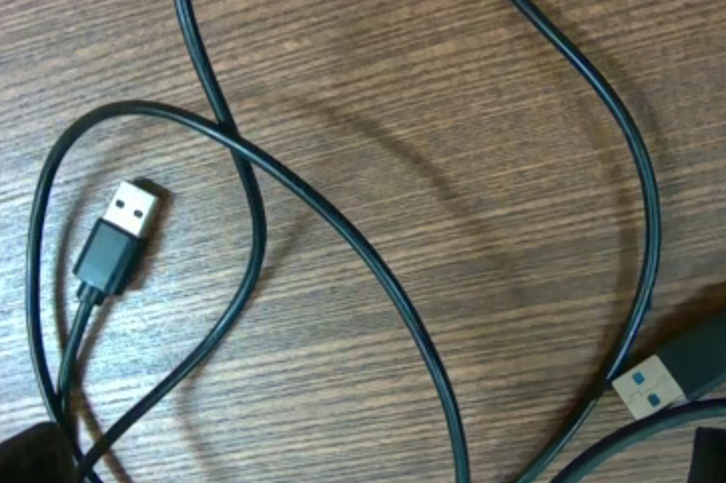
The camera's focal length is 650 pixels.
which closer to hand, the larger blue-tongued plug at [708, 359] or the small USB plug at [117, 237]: the larger blue-tongued plug
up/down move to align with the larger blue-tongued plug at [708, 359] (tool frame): down: 0.8 inches
